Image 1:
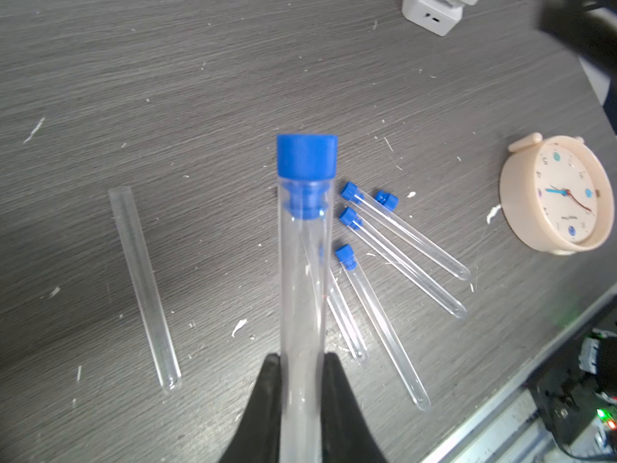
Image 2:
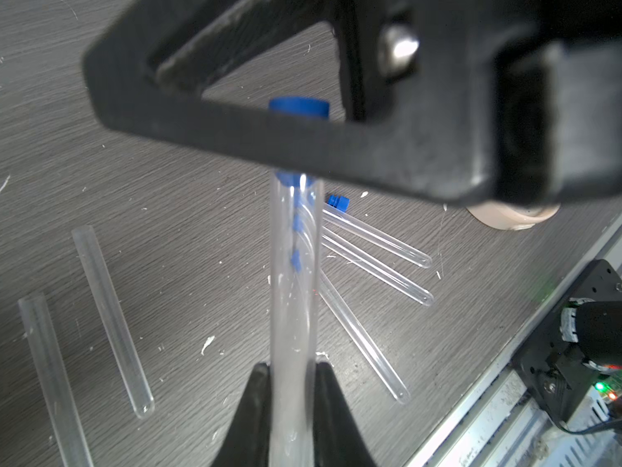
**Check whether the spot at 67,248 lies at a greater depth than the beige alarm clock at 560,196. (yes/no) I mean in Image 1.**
no

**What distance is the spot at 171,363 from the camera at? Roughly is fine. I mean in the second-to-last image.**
19 centimetres

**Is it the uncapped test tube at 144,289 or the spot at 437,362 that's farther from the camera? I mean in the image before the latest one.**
the spot at 437,362

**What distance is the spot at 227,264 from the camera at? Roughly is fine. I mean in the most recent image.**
25 centimetres

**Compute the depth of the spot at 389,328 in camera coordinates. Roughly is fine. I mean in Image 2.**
29 centimetres

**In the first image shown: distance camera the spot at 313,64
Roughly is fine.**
27 centimetres

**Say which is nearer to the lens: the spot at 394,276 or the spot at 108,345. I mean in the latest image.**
the spot at 108,345

